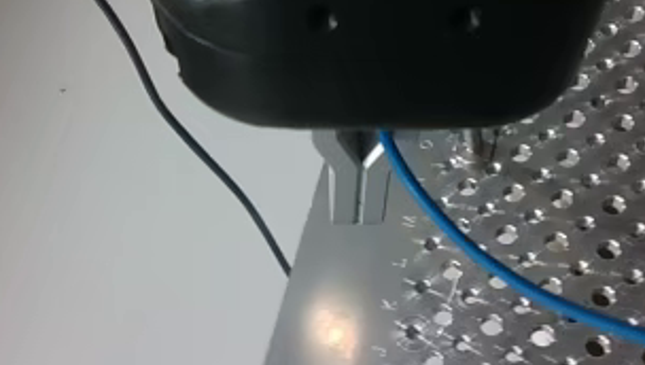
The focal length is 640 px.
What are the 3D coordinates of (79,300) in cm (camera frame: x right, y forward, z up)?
(-42.2, 111.6, -20.4)

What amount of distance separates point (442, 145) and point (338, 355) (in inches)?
4.30

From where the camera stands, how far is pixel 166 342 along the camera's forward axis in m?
1.048

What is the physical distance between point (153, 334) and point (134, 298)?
74 millimetres

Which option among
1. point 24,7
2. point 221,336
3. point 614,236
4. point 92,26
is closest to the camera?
point 614,236

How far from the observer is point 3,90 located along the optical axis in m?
1.377

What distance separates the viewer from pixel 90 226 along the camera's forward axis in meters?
1.170

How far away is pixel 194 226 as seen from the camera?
110.9cm

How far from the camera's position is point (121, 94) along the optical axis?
1.270 meters

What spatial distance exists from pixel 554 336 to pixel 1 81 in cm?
140.6

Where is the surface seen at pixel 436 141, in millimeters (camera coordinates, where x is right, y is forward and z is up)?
(54, 310, 20)

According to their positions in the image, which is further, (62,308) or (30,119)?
(30,119)

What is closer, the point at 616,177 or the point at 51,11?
the point at 616,177

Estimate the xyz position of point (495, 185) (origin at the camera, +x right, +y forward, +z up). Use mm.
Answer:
(78, 291, -1)

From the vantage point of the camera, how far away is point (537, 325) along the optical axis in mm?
262

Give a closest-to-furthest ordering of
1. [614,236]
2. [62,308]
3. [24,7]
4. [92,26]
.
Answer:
[614,236] → [62,308] → [92,26] → [24,7]

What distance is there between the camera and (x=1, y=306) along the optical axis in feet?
3.775

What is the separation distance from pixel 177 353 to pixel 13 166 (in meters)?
0.545

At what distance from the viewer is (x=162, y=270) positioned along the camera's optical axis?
1096mm

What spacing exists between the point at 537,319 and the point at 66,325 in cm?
100.9

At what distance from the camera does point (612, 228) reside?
0.270 metres

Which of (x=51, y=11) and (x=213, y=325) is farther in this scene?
(x=51, y=11)

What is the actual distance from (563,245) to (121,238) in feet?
3.222
